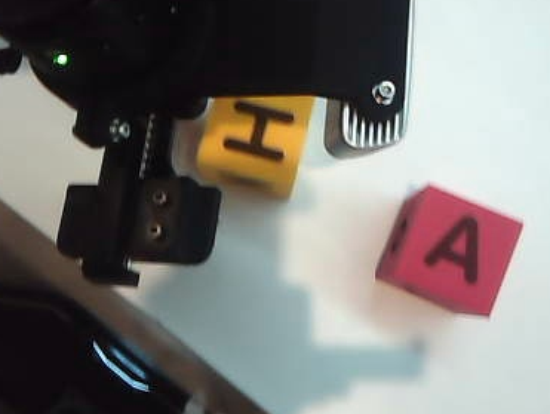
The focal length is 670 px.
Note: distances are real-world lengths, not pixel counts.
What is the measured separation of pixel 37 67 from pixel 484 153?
26.8cm

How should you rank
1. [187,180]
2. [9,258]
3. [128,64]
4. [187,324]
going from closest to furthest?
[128,64], [187,180], [187,324], [9,258]

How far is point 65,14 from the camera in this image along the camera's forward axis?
17.2 cm

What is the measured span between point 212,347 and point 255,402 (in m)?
0.037

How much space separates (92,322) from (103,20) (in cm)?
96.7

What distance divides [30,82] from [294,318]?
0.202m

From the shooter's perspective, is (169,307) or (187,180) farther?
(169,307)

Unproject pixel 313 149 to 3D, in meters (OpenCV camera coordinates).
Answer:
(0.022, -0.033, 0.387)

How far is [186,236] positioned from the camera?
0.709 feet

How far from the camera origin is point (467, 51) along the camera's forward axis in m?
0.396

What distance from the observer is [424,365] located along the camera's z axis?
1.224ft

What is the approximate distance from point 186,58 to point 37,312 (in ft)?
3.096

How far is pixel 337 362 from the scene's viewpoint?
0.372 m

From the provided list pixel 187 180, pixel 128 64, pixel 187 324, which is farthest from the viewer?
pixel 187 324

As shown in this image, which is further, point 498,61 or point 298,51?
point 498,61

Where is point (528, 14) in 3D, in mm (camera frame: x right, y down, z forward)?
(151, -115, 400)

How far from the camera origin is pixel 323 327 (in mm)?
374

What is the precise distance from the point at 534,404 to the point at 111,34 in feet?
1.002

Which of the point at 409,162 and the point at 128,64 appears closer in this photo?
the point at 128,64

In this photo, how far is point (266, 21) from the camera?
0.692 ft

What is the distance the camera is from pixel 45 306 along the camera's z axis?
1.062 m

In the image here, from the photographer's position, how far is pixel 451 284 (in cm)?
32.7

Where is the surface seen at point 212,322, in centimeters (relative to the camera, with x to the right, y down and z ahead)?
(-3.4, 6.3, 37.3)
